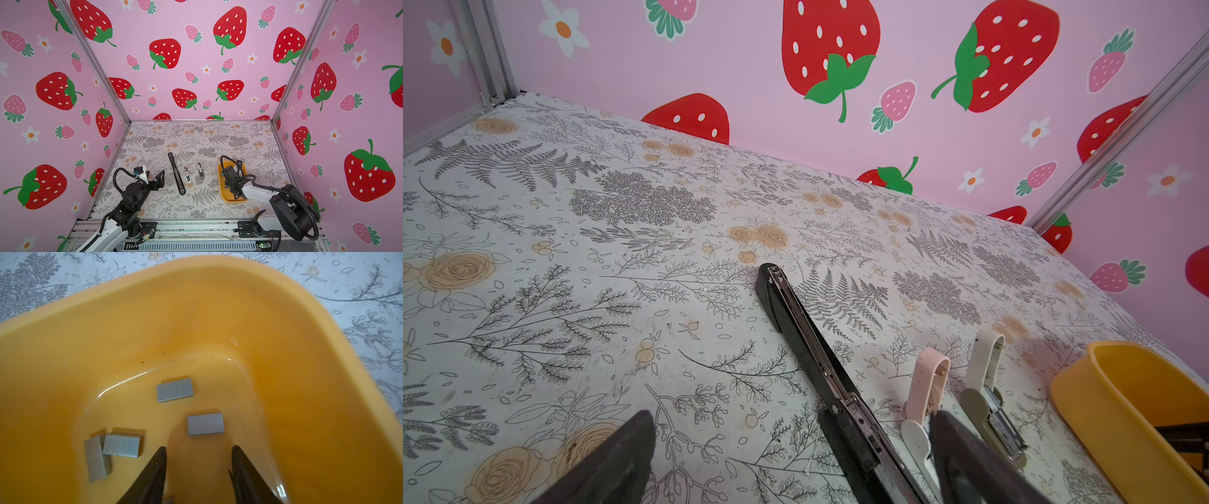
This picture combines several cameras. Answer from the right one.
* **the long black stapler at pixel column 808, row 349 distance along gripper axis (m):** 0.120
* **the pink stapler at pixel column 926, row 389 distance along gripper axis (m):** 0.089
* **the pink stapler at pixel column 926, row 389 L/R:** right
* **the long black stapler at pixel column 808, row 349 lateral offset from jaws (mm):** right by 14
